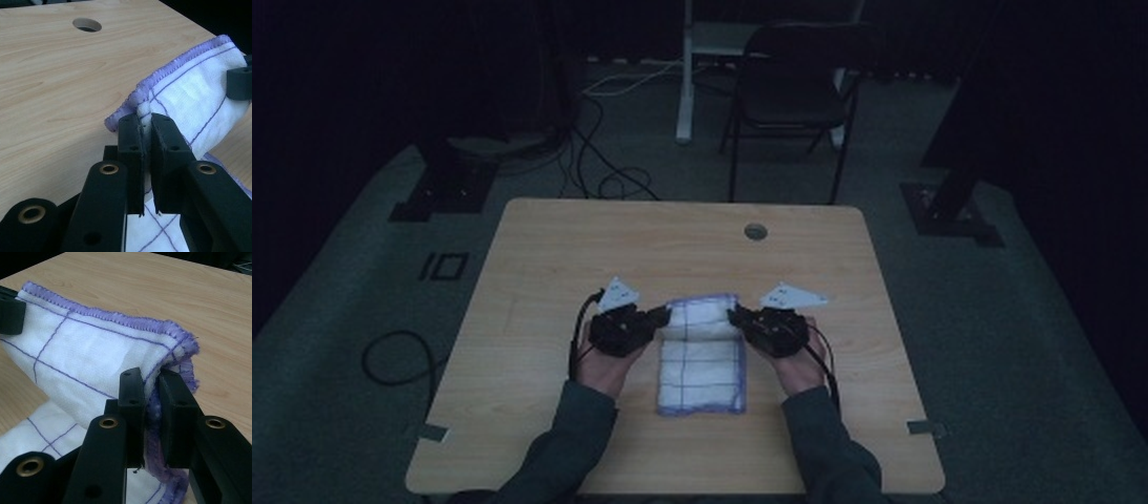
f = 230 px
The distance from the camera to point (243, 97) is 15.7 cm.
Between the table seen at (5, 79) and point (227, 98), the nearer to the camera turns out to be point (227, 98).
The estimated distance from the table seen at (5, 79) to the cloth seen at (194, 89) is 21.8 cm.
